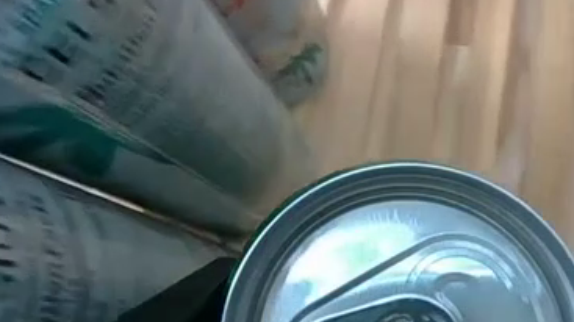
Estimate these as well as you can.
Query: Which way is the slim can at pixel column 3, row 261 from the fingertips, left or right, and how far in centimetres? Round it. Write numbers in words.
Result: Left by six centimetres
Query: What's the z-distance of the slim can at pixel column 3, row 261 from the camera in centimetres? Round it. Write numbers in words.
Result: Seven centimetres
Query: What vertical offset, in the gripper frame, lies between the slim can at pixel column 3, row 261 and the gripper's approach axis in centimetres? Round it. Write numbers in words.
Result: Up by two centimetres
